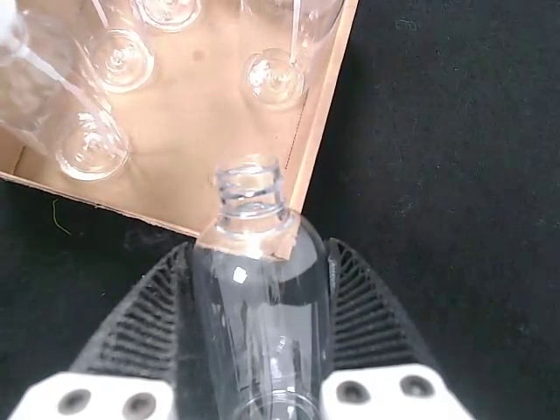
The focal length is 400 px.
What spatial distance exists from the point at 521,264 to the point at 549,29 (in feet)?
0.53

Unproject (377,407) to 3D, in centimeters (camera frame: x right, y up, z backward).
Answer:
(2.0, -4.0, -7.9)

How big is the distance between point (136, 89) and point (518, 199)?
0.779 ft

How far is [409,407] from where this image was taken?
0.08 meters

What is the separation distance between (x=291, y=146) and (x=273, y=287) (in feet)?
0.42

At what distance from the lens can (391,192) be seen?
0.777 feet

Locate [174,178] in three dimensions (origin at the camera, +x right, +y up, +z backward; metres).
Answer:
(-0.057, 0.015, -0.224)

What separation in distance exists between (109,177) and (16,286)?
0.07m

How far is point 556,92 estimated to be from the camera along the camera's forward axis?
0.846ft

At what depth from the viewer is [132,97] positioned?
228 millimetres

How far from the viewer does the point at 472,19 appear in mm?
260

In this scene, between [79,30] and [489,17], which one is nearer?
[79,30]

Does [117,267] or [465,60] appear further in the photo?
[465,60]

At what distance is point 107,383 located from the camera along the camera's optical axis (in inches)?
3.26

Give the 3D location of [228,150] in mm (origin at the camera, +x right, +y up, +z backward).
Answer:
(-27, 32, -230)

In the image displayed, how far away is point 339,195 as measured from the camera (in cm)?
23.3

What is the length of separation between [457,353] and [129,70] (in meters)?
0.25

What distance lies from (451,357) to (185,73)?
0.732 ft

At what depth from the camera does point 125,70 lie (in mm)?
228

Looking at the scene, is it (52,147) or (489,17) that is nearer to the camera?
(52,147)

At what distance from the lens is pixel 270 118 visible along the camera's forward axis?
235 mm
